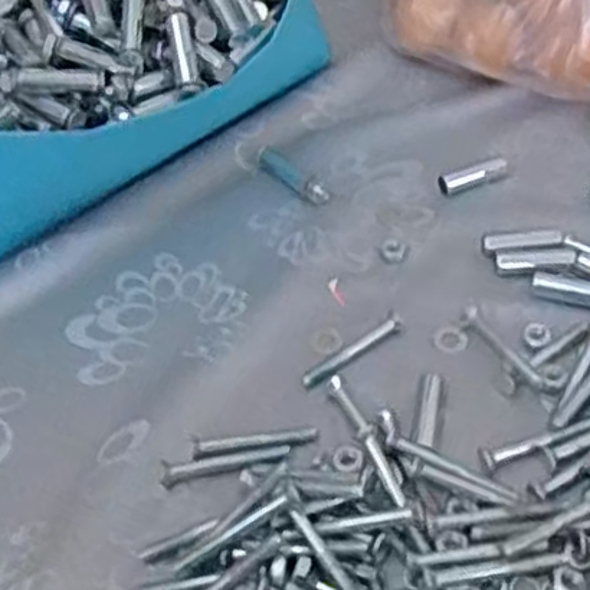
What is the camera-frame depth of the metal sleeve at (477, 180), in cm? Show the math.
Opposite edges: (438, 188), (508, 166)
Physical span parallel to the image plane ≈ 4.0 cm
Span in the image = √((508 - 438)² + (188 - 166)²) = 73 px
Focal length ≈ 960 px
Distance = focal length × physical span / span in the image = 960 × 4.0 / 73 = 52.6 cm
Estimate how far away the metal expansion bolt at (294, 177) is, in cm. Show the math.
Opposite edges: (259, 153), (325, 203)
Physical span parallel to the image plane ≈ 4.7 cm
Span in the image = √((325 - 259)² + (203 - 153)²) = 83 px
Distance = focal length × physical span / span in the image = 960 × 4.7 / 83 = 54.4 cm
